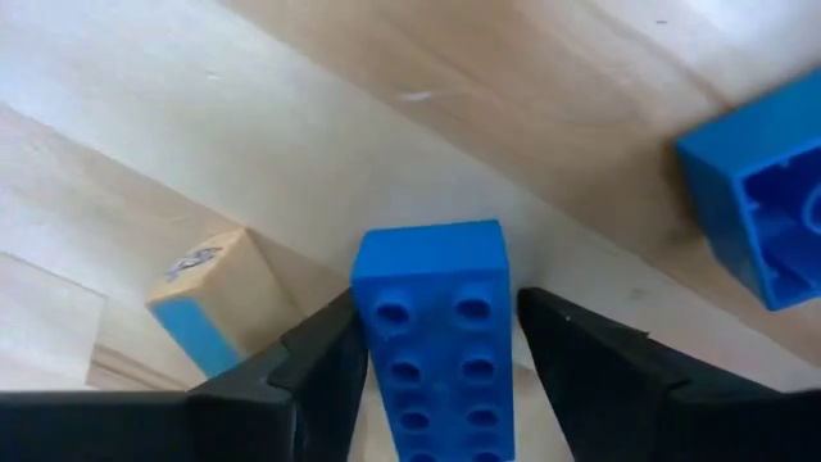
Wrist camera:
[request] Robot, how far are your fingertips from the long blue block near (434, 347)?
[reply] approximately 0.022 meters
